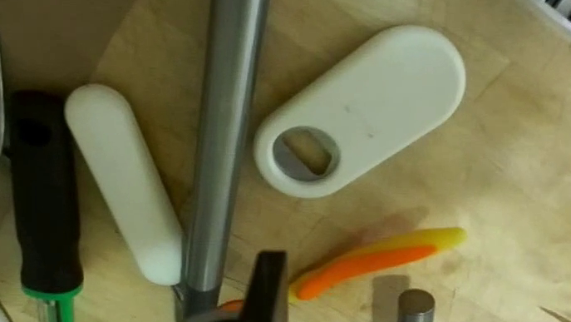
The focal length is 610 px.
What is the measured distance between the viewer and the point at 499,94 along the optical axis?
0.860 ft

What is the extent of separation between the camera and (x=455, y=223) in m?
0.298

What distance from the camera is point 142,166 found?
285mm

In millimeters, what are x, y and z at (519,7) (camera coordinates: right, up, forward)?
(94, 61, 243)

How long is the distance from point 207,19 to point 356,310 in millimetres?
177

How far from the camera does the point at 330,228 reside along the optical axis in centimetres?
30.6

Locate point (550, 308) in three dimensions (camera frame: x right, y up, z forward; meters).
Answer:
(0.146, -0.081, 0.322)

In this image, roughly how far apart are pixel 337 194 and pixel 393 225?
3.4 centimetres

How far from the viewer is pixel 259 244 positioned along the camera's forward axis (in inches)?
12.42

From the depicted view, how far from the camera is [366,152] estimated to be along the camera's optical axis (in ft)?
0.892

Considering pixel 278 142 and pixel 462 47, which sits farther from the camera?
pixel 278 142

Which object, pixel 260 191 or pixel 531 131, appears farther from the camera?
pixel 260 191

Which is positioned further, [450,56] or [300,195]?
[300,195]

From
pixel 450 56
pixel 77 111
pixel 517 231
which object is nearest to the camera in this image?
pixel 450 56

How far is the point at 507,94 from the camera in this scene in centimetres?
26.2

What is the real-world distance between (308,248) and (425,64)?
11.6 centimetres

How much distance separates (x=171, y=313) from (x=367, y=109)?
17.3 cm

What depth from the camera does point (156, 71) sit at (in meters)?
0.272

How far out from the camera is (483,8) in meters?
0.245

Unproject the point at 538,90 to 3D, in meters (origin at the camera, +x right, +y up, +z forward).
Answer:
(0.109, 0.031, 0.259)

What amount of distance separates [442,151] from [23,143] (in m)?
0.186

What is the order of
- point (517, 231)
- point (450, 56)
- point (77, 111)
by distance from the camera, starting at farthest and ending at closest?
point (517, 231) > point (77, 111) > point (450, 56)

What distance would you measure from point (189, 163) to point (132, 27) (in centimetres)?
6.6
